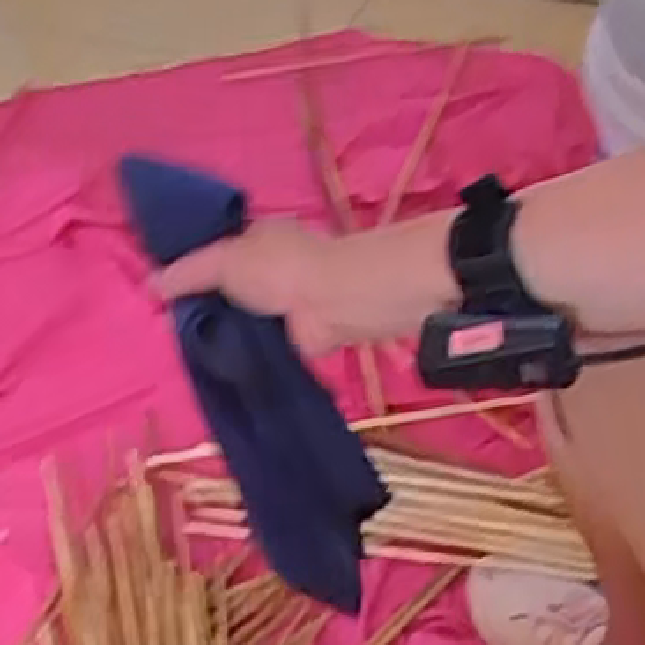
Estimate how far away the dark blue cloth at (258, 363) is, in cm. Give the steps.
Endpoints: (136, 154), (357, 611)
Physical size: about 28.0 cm
Size in the image = sqrt((357 - 136)^2 + (611 - 154)^2) = 508 px
Focal length: about 1150 px
Depth = focal length * physical size / size in the image = 1150 * 28.0 / 508 = 63.4 cm
